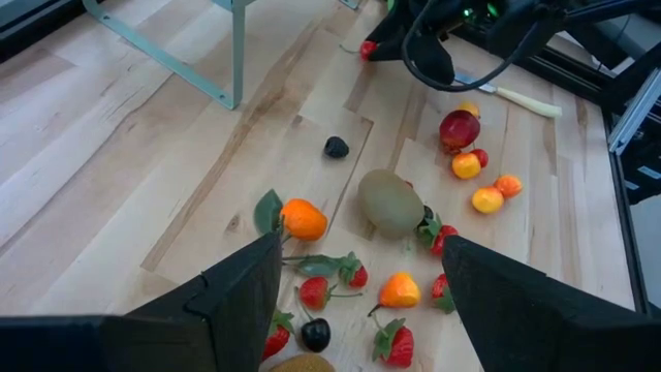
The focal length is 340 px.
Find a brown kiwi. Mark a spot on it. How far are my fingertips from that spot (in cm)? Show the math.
Where the fingertips would meet: pixel (364, 247), depth ≈ 11.0 cm
Brown kiwi: pixel (392, 202), depth ≈ 31.9 cm
Forward = object depth − fingertip depth = 31.9 − 11.0 = 20.9 cm
Right of the fingertips ≈ 4.7 cm
Down from the fingertips ≈ -0.7 cm
Total distance = √(forward² + right² + down²) = √(20.9² + 4.7² + (-0.7)²) = 21.4 cm
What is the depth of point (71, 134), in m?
0.307
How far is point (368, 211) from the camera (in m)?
0.329
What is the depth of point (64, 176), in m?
0.287
